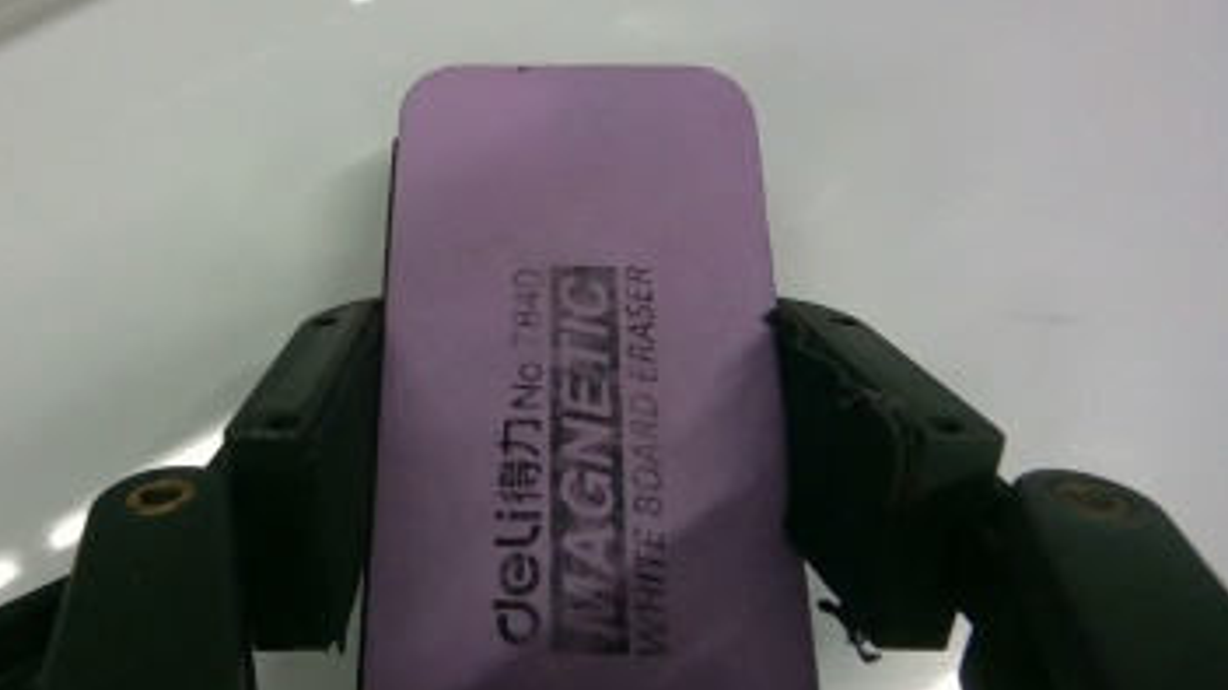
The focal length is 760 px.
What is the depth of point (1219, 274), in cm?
13.0
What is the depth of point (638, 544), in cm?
8.0
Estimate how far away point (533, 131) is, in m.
0.10
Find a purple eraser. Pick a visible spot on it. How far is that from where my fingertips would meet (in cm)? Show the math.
Where the fingertips would meet: at (568, 383), depth ≈ 11.4 cm
Purple eraser: at (589, 593), depth ≈ 7.9 cm
Ahead = object depth - fingertip depth = 7.9 - 11.4 = -3.5 cm
Right of the fingertips ≈ -0.1 cm
Down from the fingertips ≈ 2.0 cm
Total distance = √(ahead² + right² + down²) = √((-3.5)² + (-0.1)² + 2.0²) = 4.0 cm
